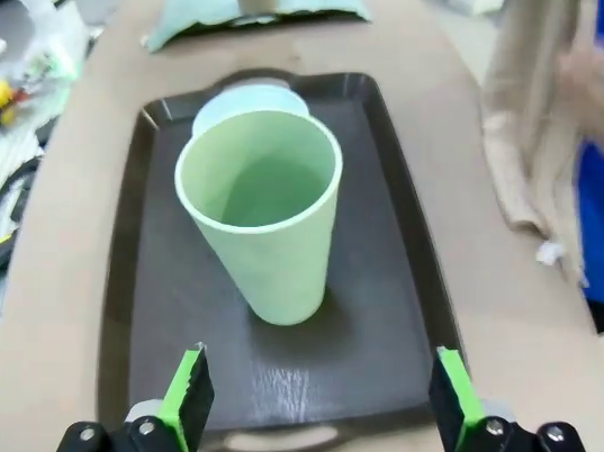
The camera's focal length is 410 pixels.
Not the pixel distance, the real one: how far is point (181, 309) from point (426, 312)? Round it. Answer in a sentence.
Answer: I'd say 21 cm.
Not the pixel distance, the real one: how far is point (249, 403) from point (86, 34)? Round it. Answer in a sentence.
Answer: I'd say 95 cm.
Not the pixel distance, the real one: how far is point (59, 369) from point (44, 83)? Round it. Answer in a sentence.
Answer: I'd say 78 cm.
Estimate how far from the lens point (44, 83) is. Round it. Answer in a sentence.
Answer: It's 80 cm away.
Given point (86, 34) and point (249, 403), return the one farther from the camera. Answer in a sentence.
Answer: Point (86, 34) is the farther one.
